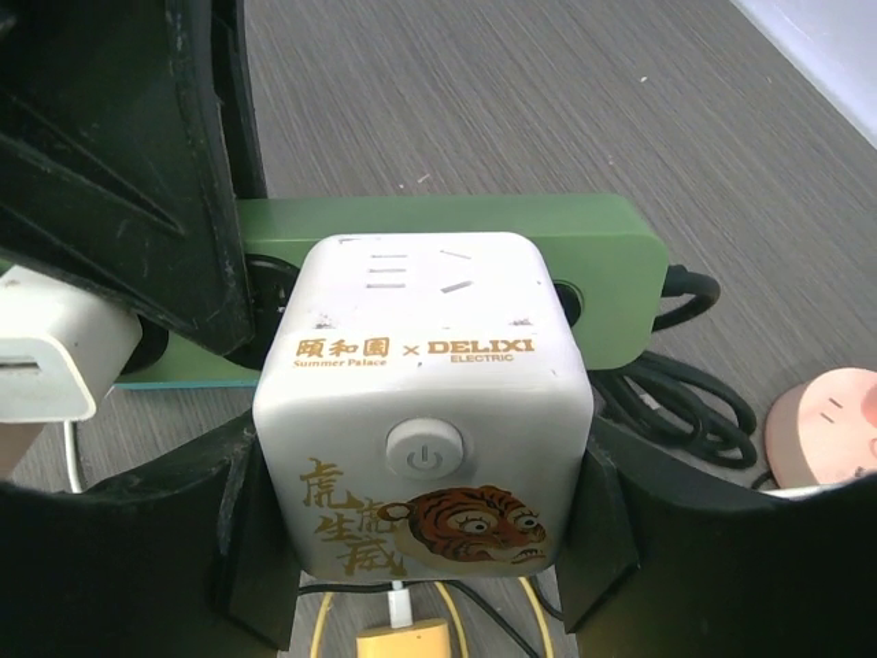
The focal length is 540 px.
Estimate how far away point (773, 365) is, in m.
0.346
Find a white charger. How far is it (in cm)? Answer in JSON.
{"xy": [425, 403], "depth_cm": 8.4}
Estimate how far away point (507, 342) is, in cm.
9.1
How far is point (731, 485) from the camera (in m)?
0.075
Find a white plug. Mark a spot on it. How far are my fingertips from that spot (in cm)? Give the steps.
Where the fingertips would meet: pixel (430, 393), depth ≈ 14.9 cm
White plug: pixel (69, 342), depth ≈ 11.2 cm
Forward = object depth − fingertip depth = 11.2 − 14.9 = -3.7 cm
Right of the fingertips ≈ -7.6 cm
Down from the fingertips ≈ -1.5 cm
Distance = √(forward² + right² + down²) = √((-3.7)² + (-7.6)² + (-1.5)²) = 8.6 cm
